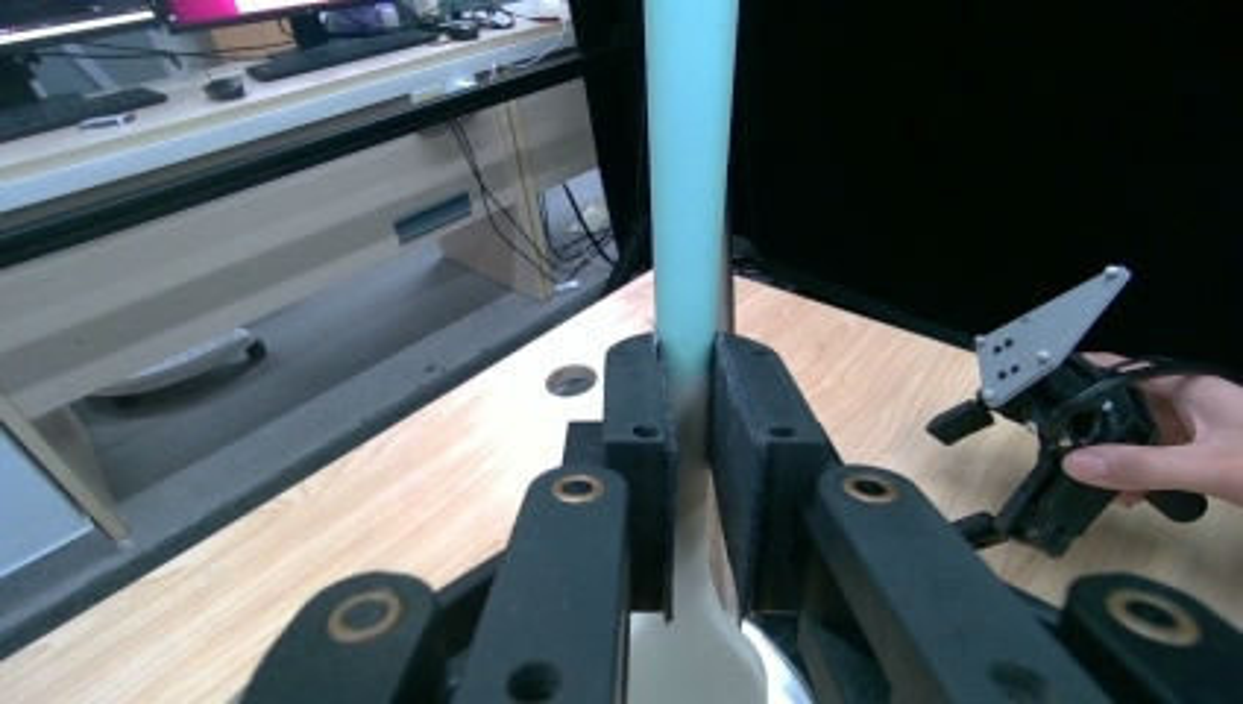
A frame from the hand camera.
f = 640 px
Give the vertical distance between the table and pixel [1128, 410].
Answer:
~0.113m
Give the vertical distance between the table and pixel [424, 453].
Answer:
~0.000m
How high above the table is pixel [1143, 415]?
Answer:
~0.105m
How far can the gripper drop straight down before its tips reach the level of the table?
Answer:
~0.287m
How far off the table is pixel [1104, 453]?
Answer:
~0.097m
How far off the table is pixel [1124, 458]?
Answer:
~0.098m
